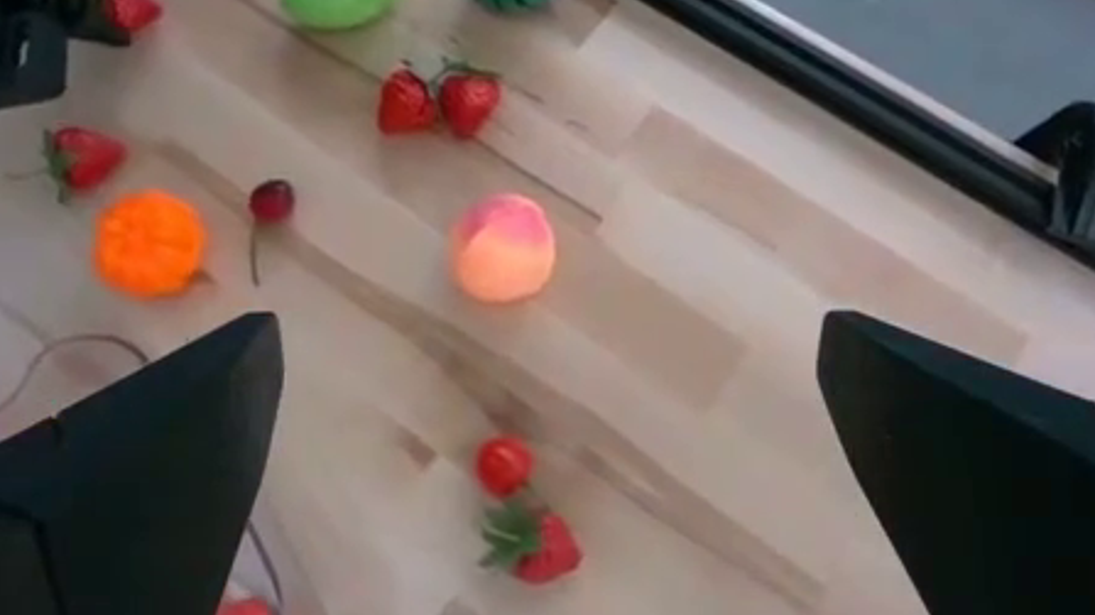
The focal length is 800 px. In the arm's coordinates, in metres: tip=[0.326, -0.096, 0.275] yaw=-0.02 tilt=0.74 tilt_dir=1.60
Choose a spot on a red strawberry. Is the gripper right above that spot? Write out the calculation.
Red strawberry: pixel (407, 111)
Where the gripper would land: (547, 479)
Error right in the picture ≈ -0.070 m
Error up in the picture ≈ 0.183 m
Picture right, in the arm's axes = (cos(yaw), sin(yaw)) = (cos(-0.02), sin(-0.02)) = (1.000, -0.020)
Picture up, in the arm's axes = (-sin(yaw), cos(yaw)) = (0.020, 1.000)
Move = error right · picture right + error up · picture up = -0.070 · (1.000, -0.020) + 0.183 · (0.020, 1.000) = (-0.066, 0.184) m
Goal = tip + move = (0.326, -0.096) + (-0.066, 0.184) = (0.260, 0.088) m
Distance to move = √((-0.066)² + 0.184²) = 0.195 m
Lined up (within 0.02 m)? 0.195 ≥ 0.02, so no
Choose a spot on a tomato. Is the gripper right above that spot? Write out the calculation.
Tomato: pixel (505, 461)
Where the gripper would land: (547, 479)
Error right in the picture ≈ -0.019 m
Error up in the picture ≈ 0.007 m
Picture right, in the arm's axes = (cos(yaw), sin(yaw)) = (cos(-0.02), sin(-0.02)) = (1.000, -0.020)
Picture up, in the arm's axes = (-sin(yaw), cos(yaw)) = (0.020, 1.000)
Move = error right · picture right + error up · picture up = -0.019 · (1.000, -0.020) + 0.007 · (0.020, 1.000) = (-0.019, 0.007) m
Goal = tip + move = (0.326, -0.096) + (-0.019, 0.007) = (0.307, -0.089) m
Distance to move = √((-0.019)² + 0.007²) = 0.02025 m
Lined up (within 0.02 m)? 0.02025 ≥ 0.02, so no
